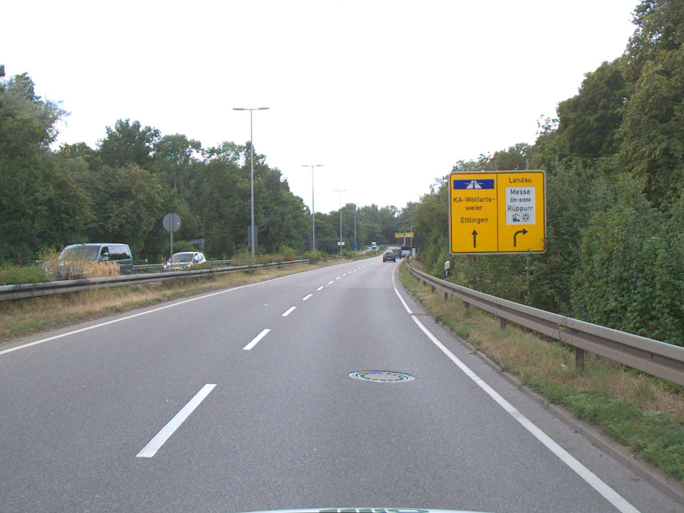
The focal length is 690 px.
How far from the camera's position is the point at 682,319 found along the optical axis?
1381 cm

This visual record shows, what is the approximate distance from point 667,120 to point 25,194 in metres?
43.3

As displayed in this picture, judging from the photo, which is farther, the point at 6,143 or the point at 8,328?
the point at 6,143

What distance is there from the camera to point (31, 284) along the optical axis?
51.9 ft

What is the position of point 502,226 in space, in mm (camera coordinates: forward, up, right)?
(19826, 825, 4615)

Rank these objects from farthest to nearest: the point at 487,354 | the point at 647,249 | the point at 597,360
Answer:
the point at 647,249 > the point at 487,354 > the point at 597,360

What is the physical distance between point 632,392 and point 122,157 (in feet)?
226

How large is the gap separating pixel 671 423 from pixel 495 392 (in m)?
2.59

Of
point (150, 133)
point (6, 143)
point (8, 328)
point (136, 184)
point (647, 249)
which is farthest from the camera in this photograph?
point (150, 133)

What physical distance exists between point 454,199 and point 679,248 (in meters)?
7.55

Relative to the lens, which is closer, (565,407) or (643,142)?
(565,407)

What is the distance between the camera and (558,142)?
239 feet

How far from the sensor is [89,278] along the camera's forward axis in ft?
65.8

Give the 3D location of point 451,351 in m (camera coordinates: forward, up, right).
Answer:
(11.50, -1.51, 1.82)

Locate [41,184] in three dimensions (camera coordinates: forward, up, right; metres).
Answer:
(48.39, 4.81, -21.17)

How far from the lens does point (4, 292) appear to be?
14.5 metres

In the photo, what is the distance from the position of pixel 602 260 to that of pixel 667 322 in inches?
111

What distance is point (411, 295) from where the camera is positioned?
85.2ft

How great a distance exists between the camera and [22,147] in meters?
50.2

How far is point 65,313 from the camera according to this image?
1525 cm

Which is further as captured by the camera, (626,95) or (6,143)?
(6,143)

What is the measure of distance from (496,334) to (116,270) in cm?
1423

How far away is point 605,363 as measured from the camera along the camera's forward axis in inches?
328
